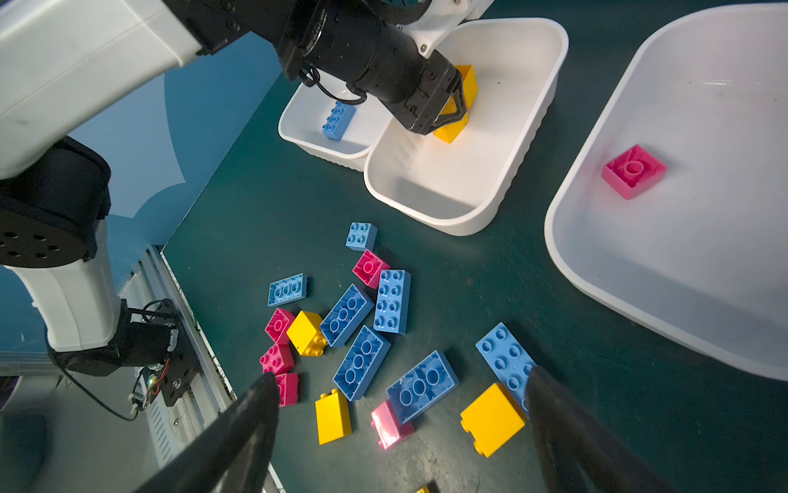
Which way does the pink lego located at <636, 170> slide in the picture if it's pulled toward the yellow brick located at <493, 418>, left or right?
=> Left.
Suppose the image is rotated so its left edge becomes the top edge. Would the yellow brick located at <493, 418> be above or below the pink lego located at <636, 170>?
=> Above.
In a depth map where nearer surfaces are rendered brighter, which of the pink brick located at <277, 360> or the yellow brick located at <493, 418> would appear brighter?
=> The yellow brick.
